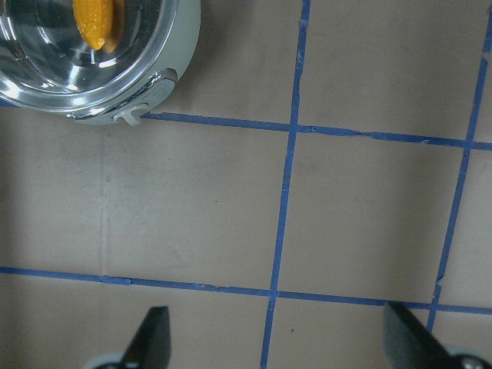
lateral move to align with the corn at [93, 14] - 17.6 centimetres to the left.
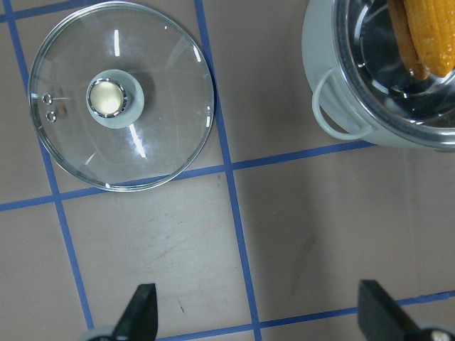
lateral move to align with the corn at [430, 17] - 19.6 centimetres to the right.
